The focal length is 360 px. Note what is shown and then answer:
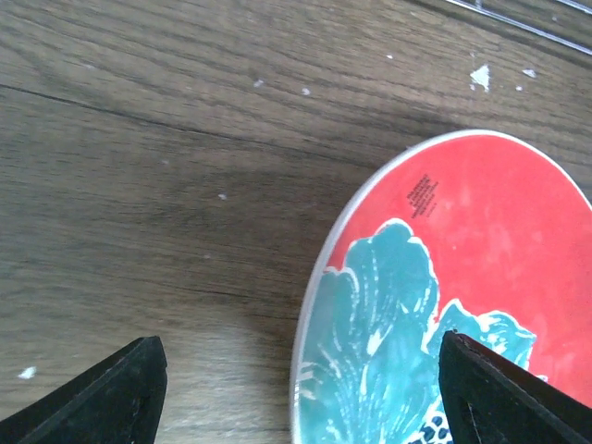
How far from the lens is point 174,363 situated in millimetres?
162

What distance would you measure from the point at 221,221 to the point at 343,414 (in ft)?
0.326

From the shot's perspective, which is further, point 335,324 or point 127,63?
point 127,63

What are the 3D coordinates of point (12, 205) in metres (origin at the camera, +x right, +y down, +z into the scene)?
(-0.120, -0.008, 0.149)

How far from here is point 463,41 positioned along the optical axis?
0.231 metres

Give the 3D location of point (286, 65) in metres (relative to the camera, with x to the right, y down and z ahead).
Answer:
(-0.007, -0.085, 0.192)

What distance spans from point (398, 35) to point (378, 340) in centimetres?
17.6

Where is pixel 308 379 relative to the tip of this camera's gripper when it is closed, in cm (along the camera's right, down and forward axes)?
(0.2, 2.0, 3.2)

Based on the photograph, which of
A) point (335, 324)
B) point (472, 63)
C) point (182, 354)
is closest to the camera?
point (335, 324)

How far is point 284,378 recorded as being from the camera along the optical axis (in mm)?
176

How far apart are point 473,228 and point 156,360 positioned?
0.157 m

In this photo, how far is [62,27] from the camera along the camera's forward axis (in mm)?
162

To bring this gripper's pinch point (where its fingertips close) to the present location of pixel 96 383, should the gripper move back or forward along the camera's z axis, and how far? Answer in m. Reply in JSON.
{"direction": "back", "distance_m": 0.029}

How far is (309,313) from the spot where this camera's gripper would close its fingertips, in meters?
0.031

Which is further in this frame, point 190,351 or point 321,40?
point 321,40

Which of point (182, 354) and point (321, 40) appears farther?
point (321, 40)

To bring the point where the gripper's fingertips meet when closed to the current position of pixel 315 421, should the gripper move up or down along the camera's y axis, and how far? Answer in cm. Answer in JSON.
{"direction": "down", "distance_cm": 3.6}

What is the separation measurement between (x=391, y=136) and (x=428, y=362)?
0.399 feet

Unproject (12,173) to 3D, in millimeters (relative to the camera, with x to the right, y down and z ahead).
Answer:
(-121, -22, 151)

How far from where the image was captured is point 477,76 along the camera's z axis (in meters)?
0.231

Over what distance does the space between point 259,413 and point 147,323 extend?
0.067 meters

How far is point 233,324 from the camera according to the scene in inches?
6.74

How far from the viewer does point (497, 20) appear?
241 millimetres

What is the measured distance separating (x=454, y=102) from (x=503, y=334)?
0.139 m

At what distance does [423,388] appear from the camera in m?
0.164

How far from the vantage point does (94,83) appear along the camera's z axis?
6.44 inches

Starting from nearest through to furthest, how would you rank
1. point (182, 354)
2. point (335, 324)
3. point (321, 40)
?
point (335, 324)
point (182, 354)
point (321, 40)
